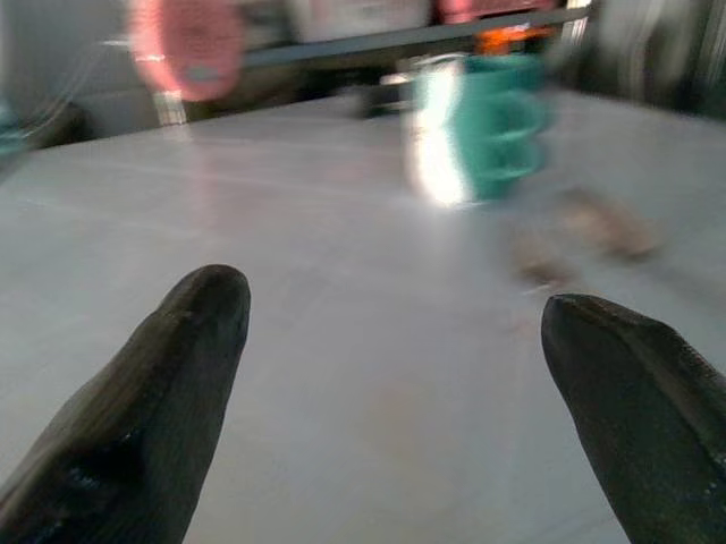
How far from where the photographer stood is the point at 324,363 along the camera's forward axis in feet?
0.676

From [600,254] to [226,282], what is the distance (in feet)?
0.780

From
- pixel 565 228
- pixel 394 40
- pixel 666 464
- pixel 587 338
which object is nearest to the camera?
pixel 666 464

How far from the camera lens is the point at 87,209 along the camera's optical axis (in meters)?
0.413

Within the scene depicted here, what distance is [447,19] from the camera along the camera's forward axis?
79.4 cm

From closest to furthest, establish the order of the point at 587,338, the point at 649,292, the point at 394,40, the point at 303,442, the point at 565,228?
the point at 587,338
the point at 303,442
the point at 649,292
the point at 565,228
the point at 394,40

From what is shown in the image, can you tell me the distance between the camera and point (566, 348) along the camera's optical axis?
0.299 ft

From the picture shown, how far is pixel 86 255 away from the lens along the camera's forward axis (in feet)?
1.071

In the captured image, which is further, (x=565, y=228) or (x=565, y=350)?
(x=565, y=228)

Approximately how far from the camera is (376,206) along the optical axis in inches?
13.96

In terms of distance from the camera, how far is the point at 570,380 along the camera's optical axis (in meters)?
0.090

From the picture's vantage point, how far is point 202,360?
7.4 cm

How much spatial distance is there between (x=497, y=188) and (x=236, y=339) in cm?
26.9

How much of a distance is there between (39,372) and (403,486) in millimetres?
182

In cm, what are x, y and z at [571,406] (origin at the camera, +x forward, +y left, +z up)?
(9.0, -4.1, -2.7)

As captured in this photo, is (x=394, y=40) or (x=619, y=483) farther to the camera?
(x=394, y=40)

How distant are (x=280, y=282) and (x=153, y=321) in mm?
195

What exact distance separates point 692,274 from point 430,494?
7.58 inches

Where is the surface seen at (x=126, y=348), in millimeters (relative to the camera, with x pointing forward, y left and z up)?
(69, 36, -12)

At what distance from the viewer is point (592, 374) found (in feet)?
0.268

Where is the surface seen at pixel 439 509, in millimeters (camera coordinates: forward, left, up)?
(144, -24, -76)

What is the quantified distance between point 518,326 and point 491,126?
14.4cm

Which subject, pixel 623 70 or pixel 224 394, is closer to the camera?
pixel 224 394
